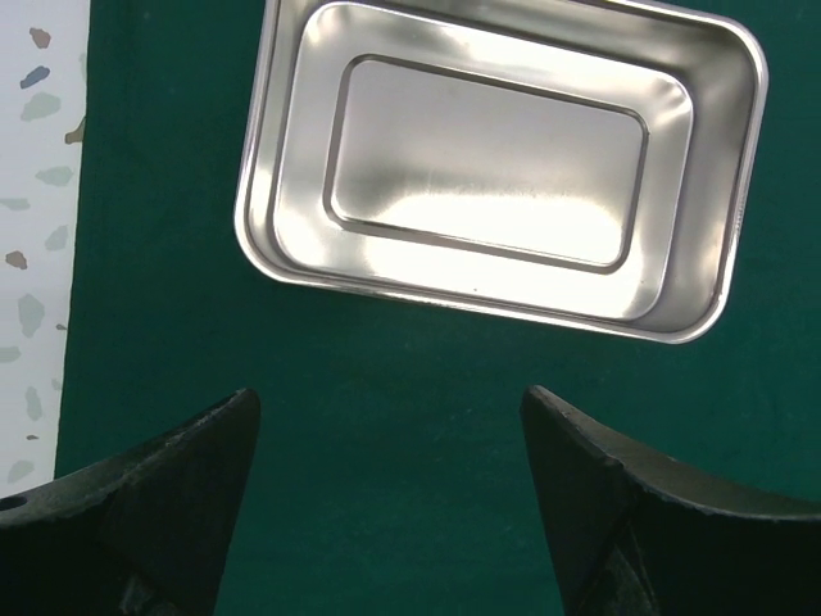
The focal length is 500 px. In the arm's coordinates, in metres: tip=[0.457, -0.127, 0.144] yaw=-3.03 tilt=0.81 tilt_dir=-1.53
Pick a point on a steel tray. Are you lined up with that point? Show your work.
Steel tray: at (526, 159)
Going straight down, the gripper lands at: (382, 348)
Offset right in the image: about 0.081 m
Offset up in the image: about 0.107 m
Image right, in the arm's axes = (cos(yaw), sin(yaw)) = (cos(-3.03), sin(-3.03)) = (-0.994, -0.111)
Image up, in the arm's axes = (-sin(yaw), cos(yaw)) = (0.111, -0.994)
Move = offset right * image right + offset up * image up = 0.081 * (-0.994, -0.111) + 0.107 * (0.111, -0.994) = (-0.069, -0.115) m
Goal = tip + move = (0.457, -0.127) + (-0.069, -0.115) = (0.388, -0.242) m
Length of the move = sqrt((-0.069)^2 + (-0.115)^2) = 0.134 m
Lined up (within 0.02 m)? 0.134 >= 0.02, so no
